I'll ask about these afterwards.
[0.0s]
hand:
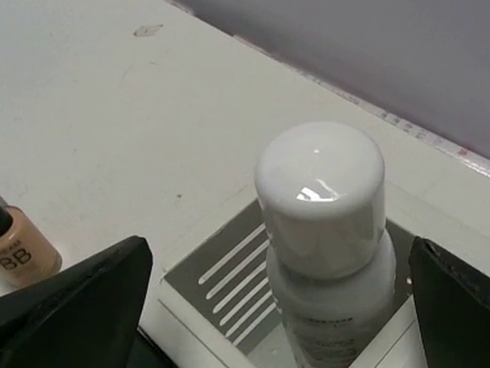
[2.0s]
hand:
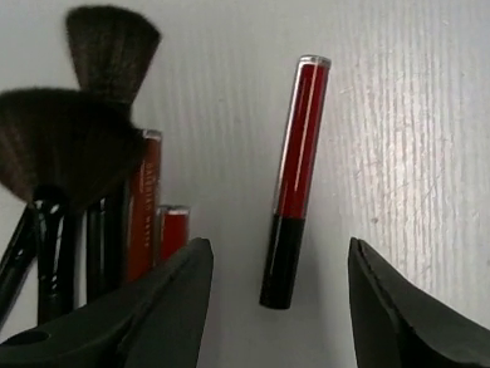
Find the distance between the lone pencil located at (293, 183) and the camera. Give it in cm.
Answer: The camera sees the lone pencil located at (293, 183) at a depth of 19.9 centimeters.
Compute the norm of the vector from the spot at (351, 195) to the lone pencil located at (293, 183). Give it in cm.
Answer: The distance separating the spot at (351, 195) and the lone pencil located at (293, 183) is roughly 2.7 centimeters.
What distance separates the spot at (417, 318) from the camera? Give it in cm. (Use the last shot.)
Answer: From where the picture was taken, the spot at (417, 318) is about 8.4 centimeters away.
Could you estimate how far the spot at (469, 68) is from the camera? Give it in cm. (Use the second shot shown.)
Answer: The estimated depth of the spot at (469, 68) from the camera is 19.8 centimeters.
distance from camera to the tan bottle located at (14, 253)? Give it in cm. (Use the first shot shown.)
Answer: From where the picture was taken, the tan bottle located at (14, 253) is about 33.5 centimeters away.
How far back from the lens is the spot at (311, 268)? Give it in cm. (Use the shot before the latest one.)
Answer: Relative to the camera, the spot at (311, 268) sits at a depth of 13.6 centimeters.
